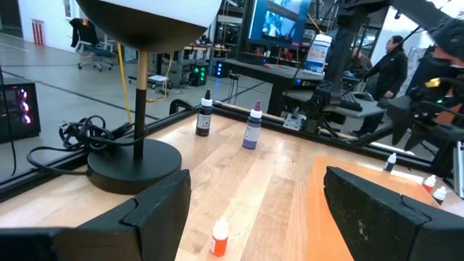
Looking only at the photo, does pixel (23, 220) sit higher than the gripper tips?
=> no
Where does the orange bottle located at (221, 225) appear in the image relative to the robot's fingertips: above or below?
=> below
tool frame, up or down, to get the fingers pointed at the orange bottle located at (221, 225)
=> down
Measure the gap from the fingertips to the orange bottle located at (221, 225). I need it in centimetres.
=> 20 cm
